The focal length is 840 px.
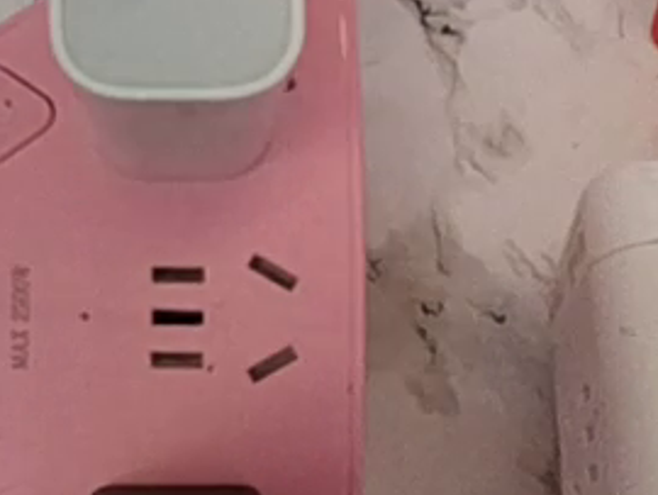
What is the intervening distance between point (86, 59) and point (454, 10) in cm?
13.9

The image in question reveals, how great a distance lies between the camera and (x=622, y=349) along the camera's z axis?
0.372 ft

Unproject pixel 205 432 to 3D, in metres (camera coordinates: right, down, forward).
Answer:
(-0.017, 0.027, 0.119)

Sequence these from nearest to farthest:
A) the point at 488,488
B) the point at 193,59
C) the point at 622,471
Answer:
the point at 193,59, the point at 622,471, the point at 488,488

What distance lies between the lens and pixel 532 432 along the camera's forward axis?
0.537 ft

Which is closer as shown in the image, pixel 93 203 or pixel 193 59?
pixel 193 59

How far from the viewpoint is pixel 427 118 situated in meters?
0.195

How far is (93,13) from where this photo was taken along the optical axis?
8.7cm

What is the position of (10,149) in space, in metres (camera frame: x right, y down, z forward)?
(-0.048, -0.015, 0.122)

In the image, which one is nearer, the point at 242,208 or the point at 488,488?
the point at 242,208

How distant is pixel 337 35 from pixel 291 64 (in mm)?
47

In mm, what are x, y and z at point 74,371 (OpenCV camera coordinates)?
(-36, 18, 117)

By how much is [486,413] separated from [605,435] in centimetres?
5.1

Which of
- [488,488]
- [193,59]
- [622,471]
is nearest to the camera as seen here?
[193,59]

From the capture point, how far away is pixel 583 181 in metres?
0.184

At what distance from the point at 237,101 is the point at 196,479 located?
57mm

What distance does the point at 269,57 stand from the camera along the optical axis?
8.9 centimetres

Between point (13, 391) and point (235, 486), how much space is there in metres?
0.035

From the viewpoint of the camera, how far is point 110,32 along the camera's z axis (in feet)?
0.285

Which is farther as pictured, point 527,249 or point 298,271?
point 527,249

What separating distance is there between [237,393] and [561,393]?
6.4cm

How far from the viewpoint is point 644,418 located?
0.354ft

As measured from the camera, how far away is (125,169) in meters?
0.117
